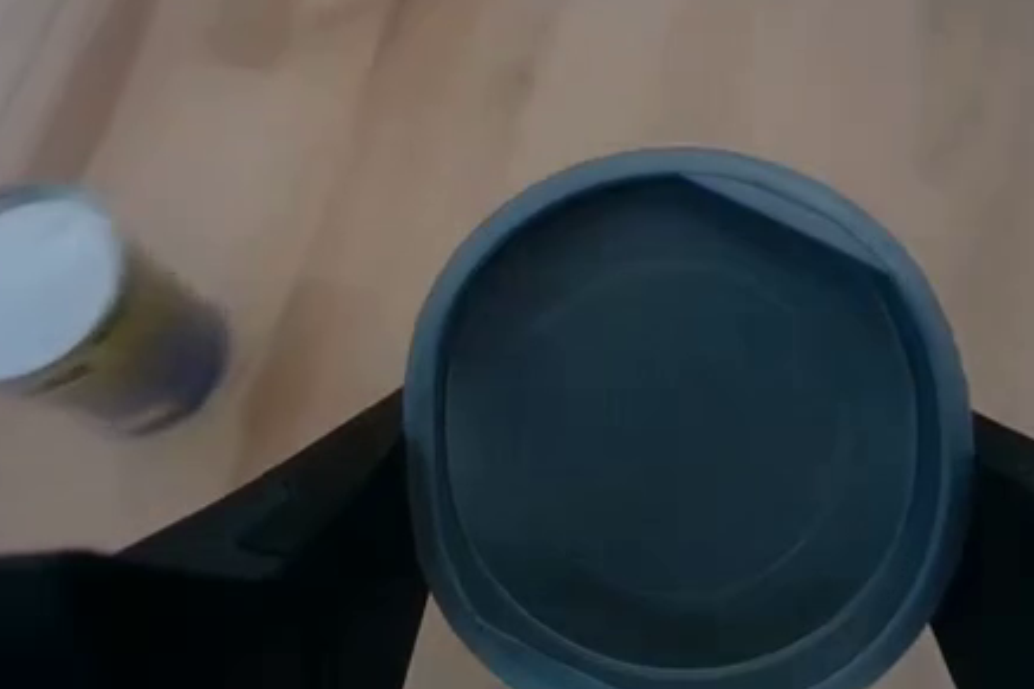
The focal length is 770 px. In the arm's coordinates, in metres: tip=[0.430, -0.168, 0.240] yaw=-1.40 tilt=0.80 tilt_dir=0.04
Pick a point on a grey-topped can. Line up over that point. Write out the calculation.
Grey-topped can: at (680, 415)
Going straight down, the gripper lands at: (679, 424)
Offset right in the picture ≈ -0.002 m
Offset up in the picture ≈ -0.003 m
Picture right, in the arm's axes = (cos(yaw), sin(yaw)) = (cos(-1.40), sin(-1.40)) = (0.170, -0.985)
Picture up, in the arm's axes = (-sin(yaw), cos(yaw)) = (0.985, 0.170)
Move = offset right · picture right + offset up · picture up = -0.002 · (0.170, -0.985) + (-0.003) · (0.985, 0.170) = (-0.003, 0.001) m
Goal = tip + move = (0.430, -0.168) + (-0.003, 0.001) = (0.427, -0.167) m
Distance to move = √((-0.003)² + 0.001²) = 0.003 m
Lined up before moving (within 0.02 m)? 0.003 < 0.02, so yes
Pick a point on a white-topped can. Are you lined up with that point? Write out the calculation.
White-topped can: at (22, 297)
Going straight down, the gripper lands at: (679, 424)
Offset right in the picture ≈ -0.183 m
Offset up in the picture ≈ 0.073 m
Picture right, in the arm's axes = (cos(yaw), sin(yaw)) = (cos(-1.40), sin(-1.40)) = (0.170, -0.985)
Picture up, in the arm's axes = (-sin(yaw), cos(yaw)) = (0.985, 0.170)
Move = offset right · picture right + offset up · picture up = -0.183 · (0.170, -0.985) + 0.073 · (0.985, 0.170) = (0.041, 0.193) m
Goal = tip + move = (0.430, -0.168) + (0.041, 0.193) = (0.471, 0.025) m
Distance to move = √(0.041² + 0.193²) = 0.197 m
Lined up (within 0.02 m)? 0.197 ≥ 0.02, so no
